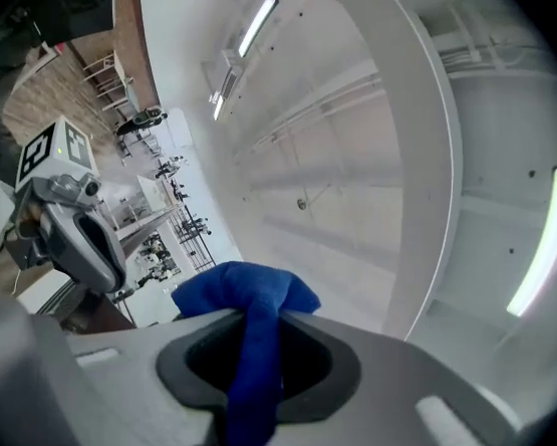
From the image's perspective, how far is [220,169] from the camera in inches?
193.35

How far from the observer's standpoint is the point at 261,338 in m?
0.064

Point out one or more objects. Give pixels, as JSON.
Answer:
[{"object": "cloth", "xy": [247, 309]}]

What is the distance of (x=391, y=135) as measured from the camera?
59.94 inches

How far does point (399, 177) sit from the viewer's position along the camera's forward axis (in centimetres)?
164.0
